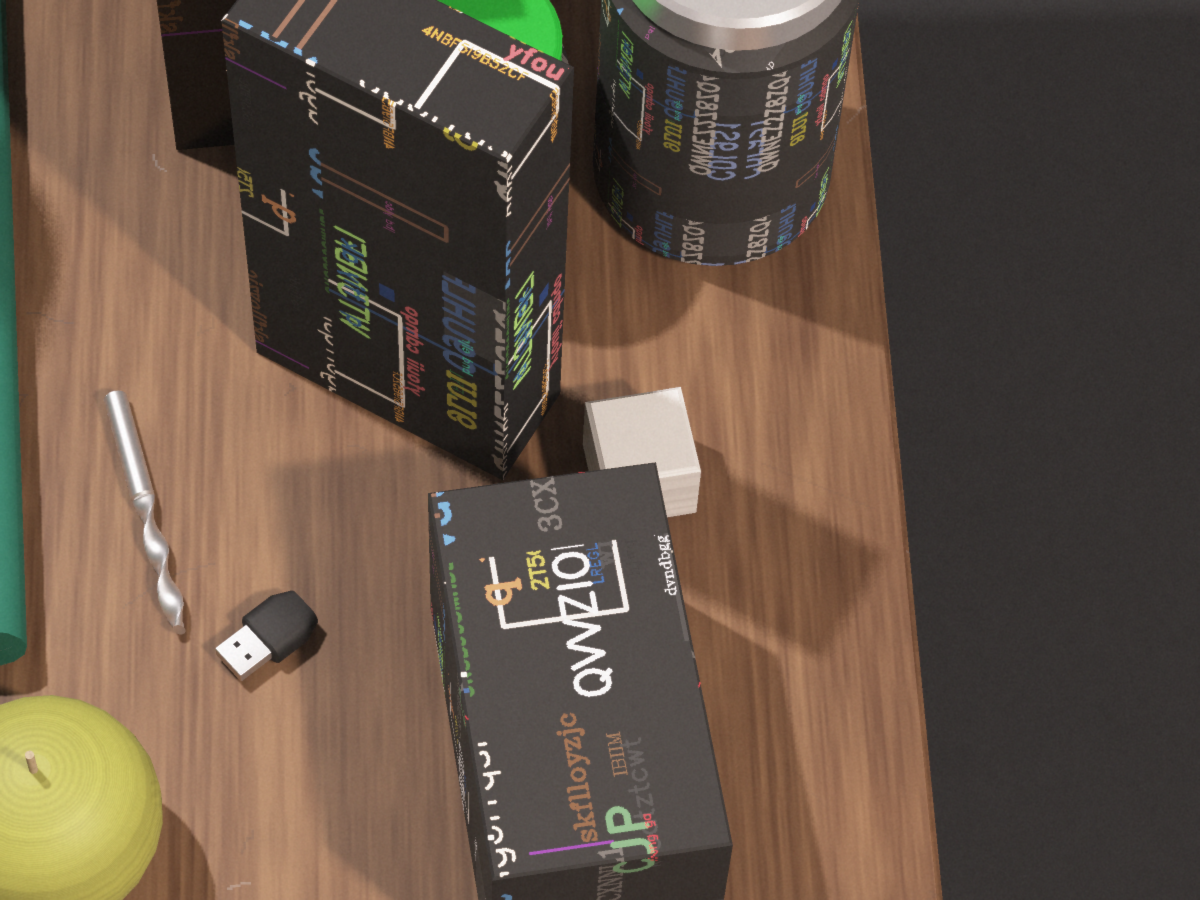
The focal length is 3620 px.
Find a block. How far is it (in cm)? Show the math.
Location: (646, 441)
Edge pixels: (587, 465), (694, 448)
Span in pixels = √((694 − 587)² + (465 − 448)²) = 108 px
Actual span ≈ 3.4 cm
Depth = focal length × actual span ÷ span in pixels = 3620 × 3.4 ÷ 108 = 114.0 cm
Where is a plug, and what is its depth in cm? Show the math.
Location: (268, 634)
Edge pixels: (227, 665), (306, 604)
Span in pixels = √((306 − 227)² + (665 − 604)²) = 100 px
Actual span ≈ 3.0 cm
Depth = focal length × actual span ÷ span in pixels = 3620 × 3.0 ÷ 100 = 108.6 cm
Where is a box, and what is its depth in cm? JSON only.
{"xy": [575, 691], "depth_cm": 99.9}
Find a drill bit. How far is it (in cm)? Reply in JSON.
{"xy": [144, 503], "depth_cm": 110.2}
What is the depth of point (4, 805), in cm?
99.6
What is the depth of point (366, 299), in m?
1.06
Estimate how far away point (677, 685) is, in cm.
100.1
